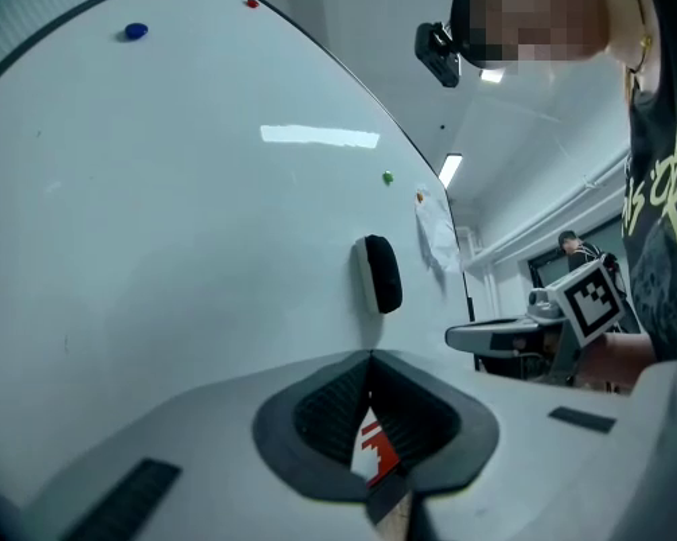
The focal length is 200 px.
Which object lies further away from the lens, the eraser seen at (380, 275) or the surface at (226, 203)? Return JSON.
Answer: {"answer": "eraser seen at (380, 275)"}
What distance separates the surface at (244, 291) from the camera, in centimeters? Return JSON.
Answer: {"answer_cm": 18.7}
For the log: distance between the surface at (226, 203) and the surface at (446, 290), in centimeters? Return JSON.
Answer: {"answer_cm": 58.7}
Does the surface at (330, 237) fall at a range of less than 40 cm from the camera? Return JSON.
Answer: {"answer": true}
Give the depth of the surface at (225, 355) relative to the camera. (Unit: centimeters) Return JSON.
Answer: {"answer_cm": 16.4}
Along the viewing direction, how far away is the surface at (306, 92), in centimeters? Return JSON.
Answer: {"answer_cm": 29.9}
